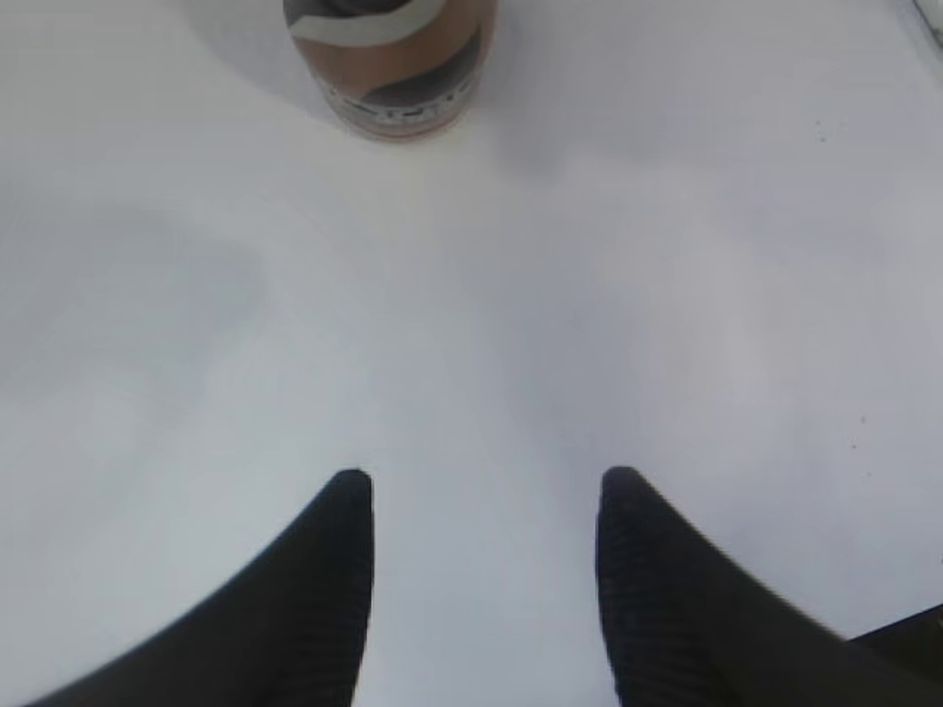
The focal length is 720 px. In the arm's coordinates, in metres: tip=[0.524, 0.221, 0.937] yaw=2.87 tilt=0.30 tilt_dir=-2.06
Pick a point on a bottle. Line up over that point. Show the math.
Bottle: at (394, 65)
Spot straight below the gripper: (453, 376)
Offset right in the image: about -0.019 m
Offset up in the image: about 0.093 m
Image right, in the arm's axes = (cos(yaw), sin(yaw)) = (cos(2.87), sin(2.87)) = (-0.963, 0.268)
Image up, in the arm's axes = (-sin(yaw), cos(yaw)) = (-0.268, -0.963)
Move = offset right * image right + offset up * image up = -0.019 * (-0.963, 0.268) + 0.093 * (-0.268, -0.963) = (-0.007, -0.095) m
Goal = tip + move = (0.524, 0.221) + (-0.007, -0.095) = (0.517, 0.126) m
Length of the move = sqrt((-0.007)^2 + (-0.095)^2) = 0.095 m
Lined up already (within 0.02 m)? 0.095 >= 0.02, so no
